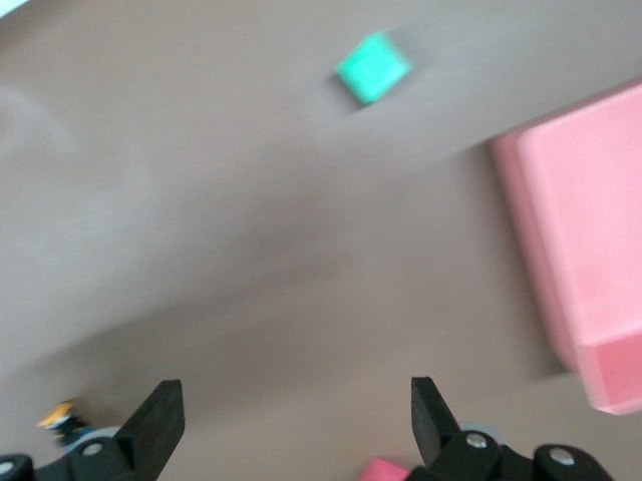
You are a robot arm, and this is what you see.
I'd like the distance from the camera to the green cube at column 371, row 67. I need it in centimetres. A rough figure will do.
Approx. 38 centimetres.

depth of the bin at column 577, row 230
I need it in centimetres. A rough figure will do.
Approx. 46 centimetres.

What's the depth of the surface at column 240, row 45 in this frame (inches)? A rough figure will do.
Approx. 17 inches.

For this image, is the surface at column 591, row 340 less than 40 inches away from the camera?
Yep.

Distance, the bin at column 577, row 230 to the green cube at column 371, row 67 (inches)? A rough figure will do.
Approx. 12 inches.

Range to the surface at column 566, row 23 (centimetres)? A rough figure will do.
Approx. 40 centimetres.

